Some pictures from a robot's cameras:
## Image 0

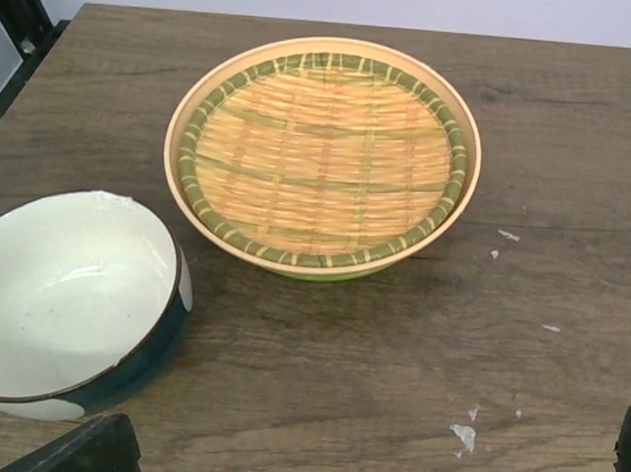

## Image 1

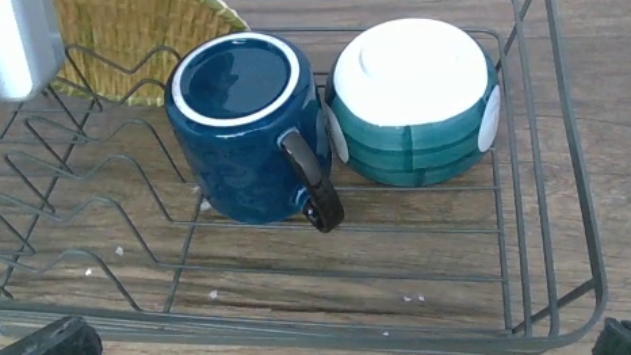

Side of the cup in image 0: left.
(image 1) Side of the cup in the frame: right.
